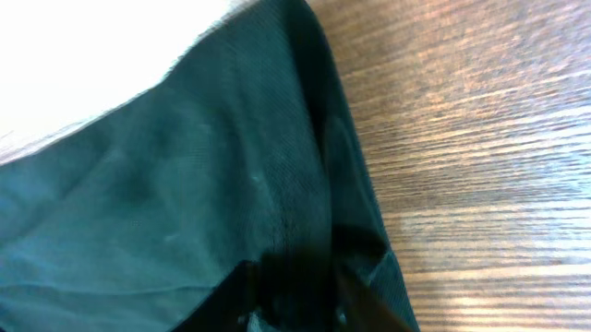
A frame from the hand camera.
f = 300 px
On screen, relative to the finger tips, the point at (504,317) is lower.
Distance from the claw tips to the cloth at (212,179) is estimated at 0.054 m.
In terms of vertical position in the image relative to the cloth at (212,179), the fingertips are further down.
